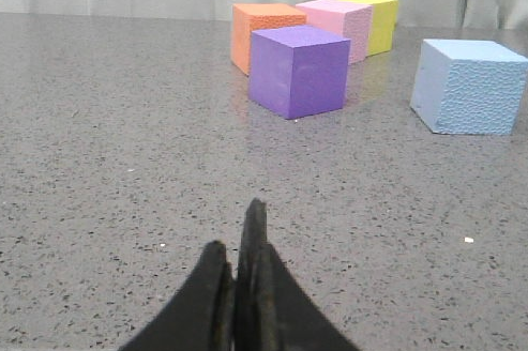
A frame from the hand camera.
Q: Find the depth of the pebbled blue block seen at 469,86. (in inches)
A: roughly 15.4in
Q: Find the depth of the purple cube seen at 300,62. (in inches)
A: roughly 16.0in
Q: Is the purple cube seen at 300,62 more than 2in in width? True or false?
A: true
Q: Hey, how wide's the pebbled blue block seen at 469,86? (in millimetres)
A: roughly 80mm
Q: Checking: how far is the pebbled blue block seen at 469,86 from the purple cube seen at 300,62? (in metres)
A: roughly 0.126m
